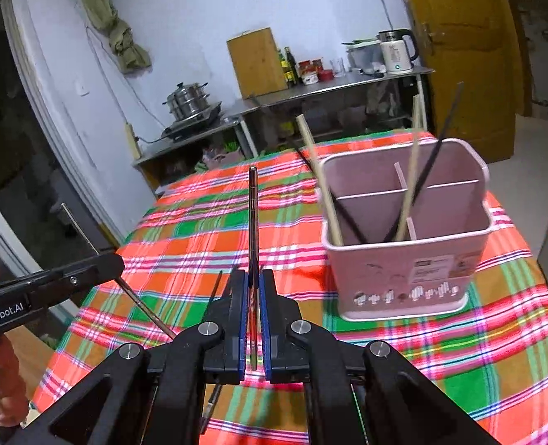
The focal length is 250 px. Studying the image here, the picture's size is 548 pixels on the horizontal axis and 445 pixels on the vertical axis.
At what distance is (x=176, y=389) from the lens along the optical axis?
0.052 m

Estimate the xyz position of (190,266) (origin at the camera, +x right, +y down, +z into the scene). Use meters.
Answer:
(-0.132, 0.072, 0.389)

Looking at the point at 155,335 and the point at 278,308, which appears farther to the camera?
the point at 155,335

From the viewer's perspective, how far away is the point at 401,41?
0.904 meters

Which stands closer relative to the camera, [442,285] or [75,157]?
[442,285]

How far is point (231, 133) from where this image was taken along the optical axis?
1.332 metres

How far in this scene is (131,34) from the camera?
122.4cm

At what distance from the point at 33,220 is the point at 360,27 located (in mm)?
3533

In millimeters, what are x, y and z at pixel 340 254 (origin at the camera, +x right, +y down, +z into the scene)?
(51, 25, 188)

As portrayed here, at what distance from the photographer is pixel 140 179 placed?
143.3 centimetres

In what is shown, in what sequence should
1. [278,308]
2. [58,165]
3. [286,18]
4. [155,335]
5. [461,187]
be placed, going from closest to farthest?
[278,308]
[461,187]
[155,335]
[286,18]
[58,165]

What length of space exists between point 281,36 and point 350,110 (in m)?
0.655

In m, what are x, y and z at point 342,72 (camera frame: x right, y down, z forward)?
(0.454, -0.943, 1.370)

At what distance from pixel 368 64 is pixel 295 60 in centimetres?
46.9

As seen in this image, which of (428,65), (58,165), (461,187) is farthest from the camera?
(58,165)

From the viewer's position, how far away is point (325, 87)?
1.149 meters

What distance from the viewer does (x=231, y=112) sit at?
1282mm

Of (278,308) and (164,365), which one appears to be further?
(278,308)

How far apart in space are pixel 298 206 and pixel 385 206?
230 mm

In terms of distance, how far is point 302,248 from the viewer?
35.1 centimetres

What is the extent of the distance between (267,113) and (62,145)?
124.5 centimetres

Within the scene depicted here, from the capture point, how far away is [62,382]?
0.779 feet

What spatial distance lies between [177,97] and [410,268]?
4.931 ft
